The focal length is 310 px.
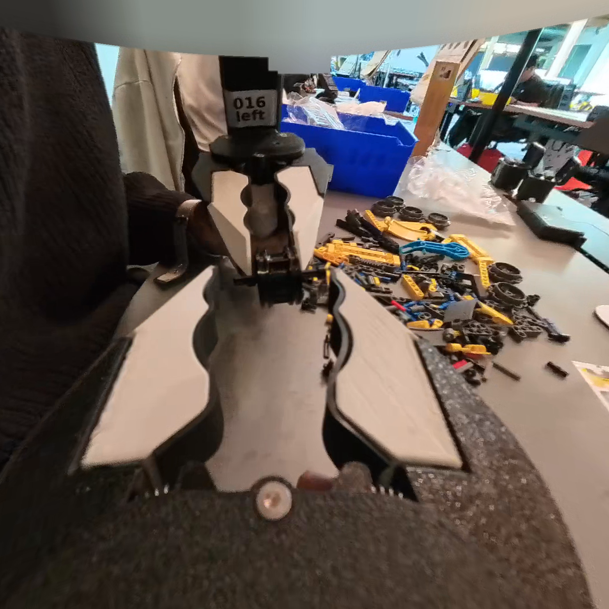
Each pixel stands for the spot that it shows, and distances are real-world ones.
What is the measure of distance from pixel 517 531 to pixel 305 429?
16.4cm

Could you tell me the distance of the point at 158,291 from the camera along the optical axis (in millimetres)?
291

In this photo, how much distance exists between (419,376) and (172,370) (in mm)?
64

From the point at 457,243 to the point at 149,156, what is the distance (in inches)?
34.69

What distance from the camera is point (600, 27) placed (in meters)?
4.67

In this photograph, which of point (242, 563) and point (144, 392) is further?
point (144, 392)

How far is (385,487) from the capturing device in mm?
69

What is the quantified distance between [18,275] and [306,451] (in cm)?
19.1

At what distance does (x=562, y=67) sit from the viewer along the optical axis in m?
4.96

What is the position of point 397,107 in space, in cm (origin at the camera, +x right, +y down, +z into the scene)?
(53.3, -115.7, 187.6)

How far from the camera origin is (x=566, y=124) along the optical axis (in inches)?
90.24

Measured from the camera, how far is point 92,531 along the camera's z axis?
0.150 feet

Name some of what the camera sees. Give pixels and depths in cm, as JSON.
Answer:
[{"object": "hub", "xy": [277, 289], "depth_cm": 15.5}, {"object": "plastic bag", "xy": [453, 185], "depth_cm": 56.0}]

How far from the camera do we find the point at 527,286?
409mm

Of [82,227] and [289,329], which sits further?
[289,329]

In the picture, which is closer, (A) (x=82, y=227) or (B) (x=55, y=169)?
(B) (x=55, y=169)

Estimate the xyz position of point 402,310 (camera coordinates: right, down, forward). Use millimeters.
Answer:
(93, 6, 317)

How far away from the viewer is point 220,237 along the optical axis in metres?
0.18
